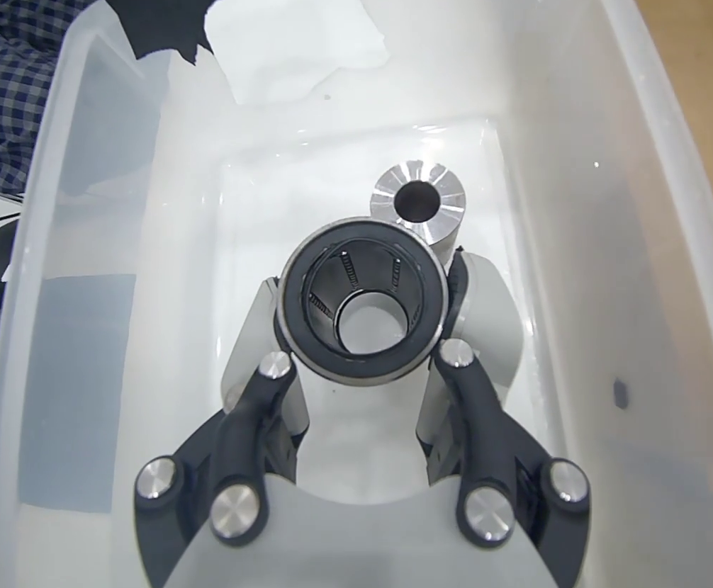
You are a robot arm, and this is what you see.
The camera is separated from the surface at (107,296) by 0.13 meters.
The surface at (417,194) lies at a distance from the surface at (315,443) of about 0.13 meters.
Of the pair the surface at (315,443) and the surface at (417,194), the one farther out is the surface at (315,443).
